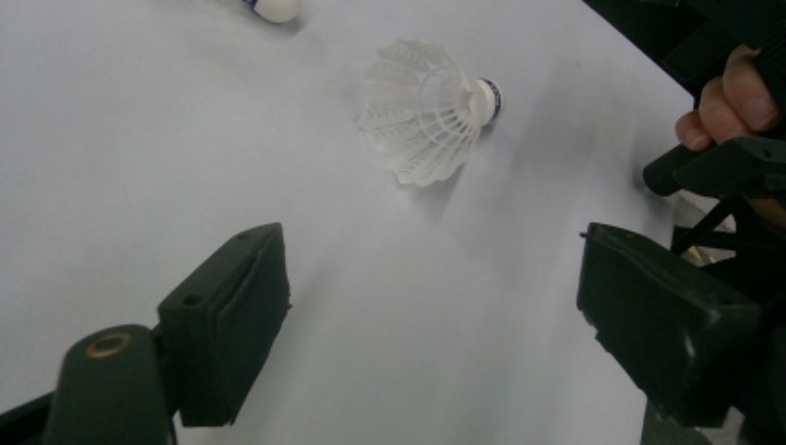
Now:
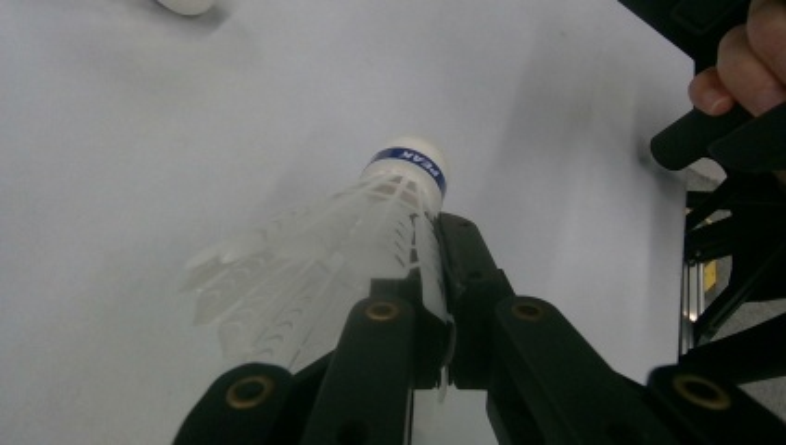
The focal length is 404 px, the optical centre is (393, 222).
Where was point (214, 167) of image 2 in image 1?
[288, 143]
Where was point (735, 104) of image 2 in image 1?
[711, 142]
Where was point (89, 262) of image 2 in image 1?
[194, 201]
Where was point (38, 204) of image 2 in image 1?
[159, 154]
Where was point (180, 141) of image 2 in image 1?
[264, 120]
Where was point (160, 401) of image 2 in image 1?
hidden
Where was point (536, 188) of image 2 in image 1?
[543, 194]
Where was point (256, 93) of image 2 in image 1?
[323, 89]
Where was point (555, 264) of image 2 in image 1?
[553, 257]
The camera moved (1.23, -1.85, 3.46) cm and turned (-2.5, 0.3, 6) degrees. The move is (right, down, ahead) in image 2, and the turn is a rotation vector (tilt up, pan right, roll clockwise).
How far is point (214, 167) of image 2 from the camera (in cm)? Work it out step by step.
Match in image 1: (288, 143)
Lens distortion: small
Without the rotation = (288, 143) rotated by (2.5, -0.3, -6) degrees = (276, 136)
Disparity in x = 276 - 214 = 62 px
Pixels from centre = 276 - 393 = -117 px
Depth = (focal length · move right - pixels from centre · move ahead) / disparity = (404 · 1.23 - (-117) · 3.46) / 62 = (496.92 - (-404.82)) / 62 = 901.74 / 62 = 14.5 cm
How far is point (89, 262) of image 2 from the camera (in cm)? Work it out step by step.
Match in image 1: (194, 201)
Lens distortion: small
Without the rotation = (194, 201) rotated by (2.5, -0.3, -6) degrees = (189, 204)
Disparity in x = 189 - 89 = 100 px
Pixels from centre = 189 - 393 = -204 px
Depth = (focal length · move right - pixels from centre · move ahead) / disparity = (404 · 1.23 - (-204) · 3.46) / 100 = (496.92 - (-705.84)) / 100 = 1202.76 / 100 = 12.0 cm
